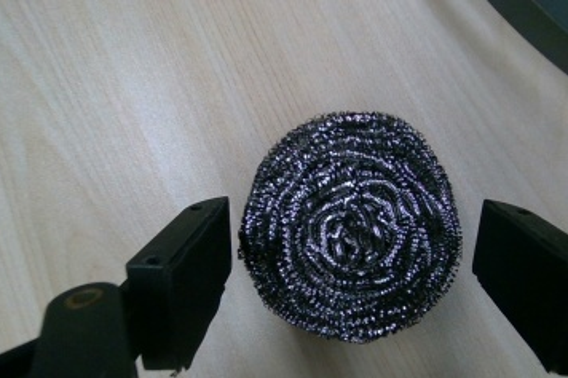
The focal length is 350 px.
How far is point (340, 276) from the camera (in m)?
0.088
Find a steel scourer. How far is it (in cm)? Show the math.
Location: (351, 228)
Edges: (298, 127), (399, 329)
Apparent span = √((399 − 298)² + (329 − 127)²) = 226 px
True span ≈ 6.0 cm
Distance from the camera = focal length × true span ÷ apparent span = 350 × 6.0 ÷ 226 = 9.3 cm
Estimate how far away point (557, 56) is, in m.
0.119
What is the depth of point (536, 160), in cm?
12.1
